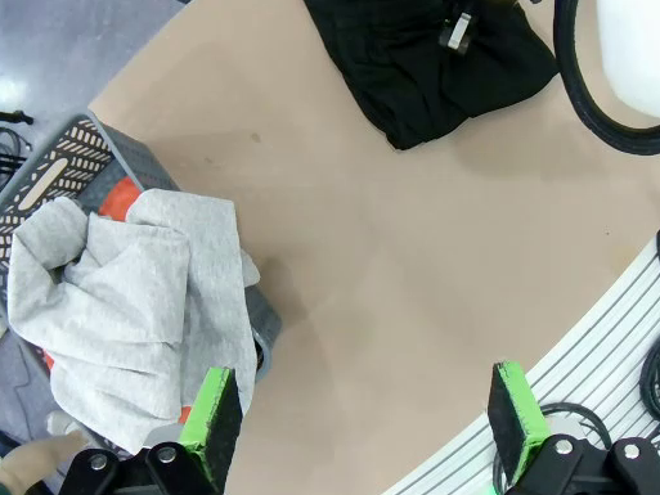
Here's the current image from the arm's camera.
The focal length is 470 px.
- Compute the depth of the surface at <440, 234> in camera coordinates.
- 19.4 in
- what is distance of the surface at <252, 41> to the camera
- 19.4 in
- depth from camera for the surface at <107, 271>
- 13.9 in
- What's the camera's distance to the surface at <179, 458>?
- 3.7 in
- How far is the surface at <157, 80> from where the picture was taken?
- 19.8 in
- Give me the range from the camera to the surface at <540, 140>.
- 18.8 in
